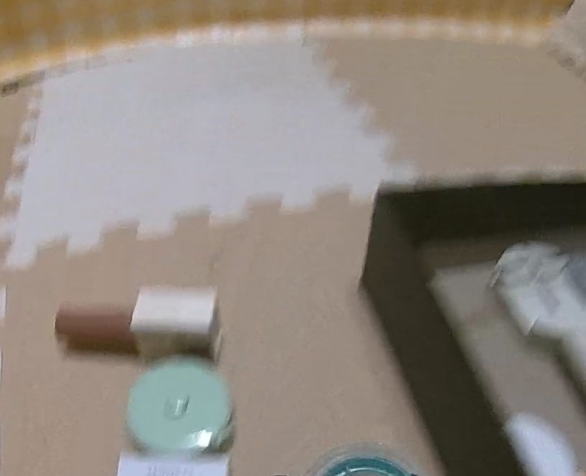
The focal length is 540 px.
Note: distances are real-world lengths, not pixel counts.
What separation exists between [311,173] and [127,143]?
15.1 centimetres

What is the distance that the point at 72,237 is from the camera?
330mm

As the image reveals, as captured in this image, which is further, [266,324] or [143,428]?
[266,324]

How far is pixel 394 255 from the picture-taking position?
0.242 metres

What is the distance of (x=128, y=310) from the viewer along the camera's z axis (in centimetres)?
25.2

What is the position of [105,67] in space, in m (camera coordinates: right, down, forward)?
(-0.198, -0.187, 0.525)

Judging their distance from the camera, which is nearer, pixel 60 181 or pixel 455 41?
pixel 60 181

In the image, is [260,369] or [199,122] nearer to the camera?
[260,369]

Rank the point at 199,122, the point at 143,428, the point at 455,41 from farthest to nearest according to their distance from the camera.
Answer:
the point at 455,41, the point at 199,122, the point at 143,428

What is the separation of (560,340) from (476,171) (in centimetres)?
17.7

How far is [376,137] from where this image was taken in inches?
16.61

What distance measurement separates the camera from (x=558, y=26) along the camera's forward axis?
61.3cm

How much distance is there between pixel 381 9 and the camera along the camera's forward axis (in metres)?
0.583

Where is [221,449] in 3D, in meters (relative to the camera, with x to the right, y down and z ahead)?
(-0.034, 0.093, 0.225)

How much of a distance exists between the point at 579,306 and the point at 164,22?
48.4 centimetres

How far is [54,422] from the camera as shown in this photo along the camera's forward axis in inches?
9.18

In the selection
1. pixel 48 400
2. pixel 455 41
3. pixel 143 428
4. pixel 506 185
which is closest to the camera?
pixel 143 428

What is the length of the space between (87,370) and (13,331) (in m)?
0.060

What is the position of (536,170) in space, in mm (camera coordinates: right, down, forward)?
(195, -63, 408)

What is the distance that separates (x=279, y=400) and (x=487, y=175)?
0.249 meters

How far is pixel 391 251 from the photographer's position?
0.246m

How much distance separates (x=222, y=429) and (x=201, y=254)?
0.405 feet

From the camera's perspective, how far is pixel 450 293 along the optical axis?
0.295m
